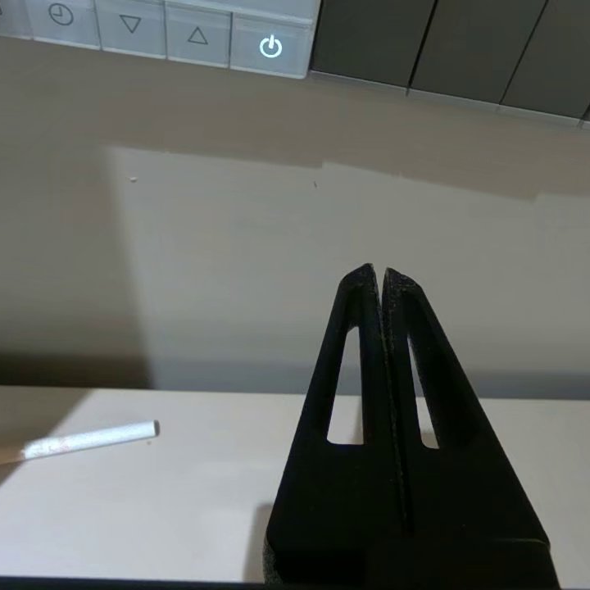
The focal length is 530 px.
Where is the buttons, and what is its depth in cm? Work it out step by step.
Location: (156, 34)
Edges: (97, 29), (164, 29)
Size in the image = 164 - 97 = 67 px
Actual size ≈ 1.7 cm
Depth = focal length × actual size / size in the image = 530 × 1.7 / 67 = 13.4 cm
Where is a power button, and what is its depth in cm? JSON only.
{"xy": [270, 47], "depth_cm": 14.2}
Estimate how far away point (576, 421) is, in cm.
31.5
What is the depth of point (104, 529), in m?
0.227
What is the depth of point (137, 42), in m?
0.138
